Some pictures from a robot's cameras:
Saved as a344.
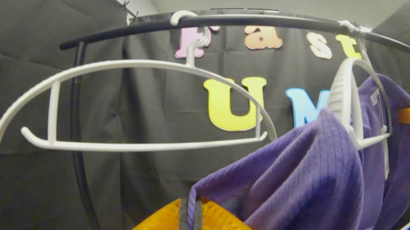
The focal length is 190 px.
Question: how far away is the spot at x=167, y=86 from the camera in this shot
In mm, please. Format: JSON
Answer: {"estimate_mm": 962}

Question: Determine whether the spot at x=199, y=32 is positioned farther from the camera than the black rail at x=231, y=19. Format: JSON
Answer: {"estimate": true}

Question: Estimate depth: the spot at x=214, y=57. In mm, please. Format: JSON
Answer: {"estimate_mm": 1009}

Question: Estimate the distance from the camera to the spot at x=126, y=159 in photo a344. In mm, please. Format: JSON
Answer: {"estimate_mm": 837}

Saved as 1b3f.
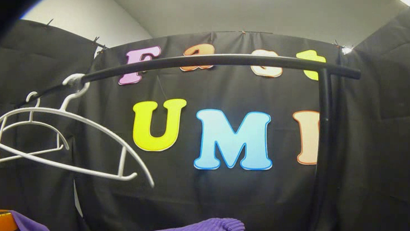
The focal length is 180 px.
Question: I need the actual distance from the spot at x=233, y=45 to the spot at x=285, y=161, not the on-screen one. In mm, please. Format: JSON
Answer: {"estimate_mm": 869}

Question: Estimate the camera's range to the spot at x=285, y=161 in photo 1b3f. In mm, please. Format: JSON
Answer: {"estimate_mm": 759}

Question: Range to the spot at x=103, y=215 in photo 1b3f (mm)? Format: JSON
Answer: {"estimate_mm": 787}

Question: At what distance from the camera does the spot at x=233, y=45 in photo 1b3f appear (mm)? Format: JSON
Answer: {"estimate_mm": 1086}

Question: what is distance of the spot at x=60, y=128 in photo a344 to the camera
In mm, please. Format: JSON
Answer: {"estimate_mm": 585}

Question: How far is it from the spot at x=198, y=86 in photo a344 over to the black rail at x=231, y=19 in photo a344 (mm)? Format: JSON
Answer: {"estimate_mm": 763}

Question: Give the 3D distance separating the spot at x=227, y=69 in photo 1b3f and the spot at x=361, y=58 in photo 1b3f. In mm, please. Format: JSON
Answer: {"estimate_mm": 813}

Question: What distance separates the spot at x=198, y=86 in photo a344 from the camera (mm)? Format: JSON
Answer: {"estimate_mm": 967}

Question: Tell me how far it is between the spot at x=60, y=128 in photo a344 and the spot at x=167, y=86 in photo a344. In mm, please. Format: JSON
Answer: {"estimate_mm": 600}

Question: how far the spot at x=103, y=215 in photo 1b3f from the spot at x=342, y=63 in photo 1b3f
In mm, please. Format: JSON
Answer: {"estimate_mm": 1879}

